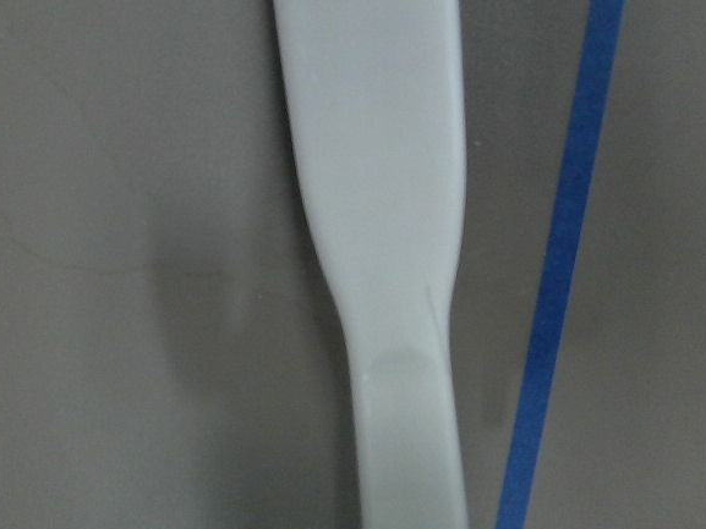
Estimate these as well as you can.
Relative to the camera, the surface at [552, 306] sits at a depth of 186 mm.
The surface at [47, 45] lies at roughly 168 mm from the camera.
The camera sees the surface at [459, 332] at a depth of 188 mm.
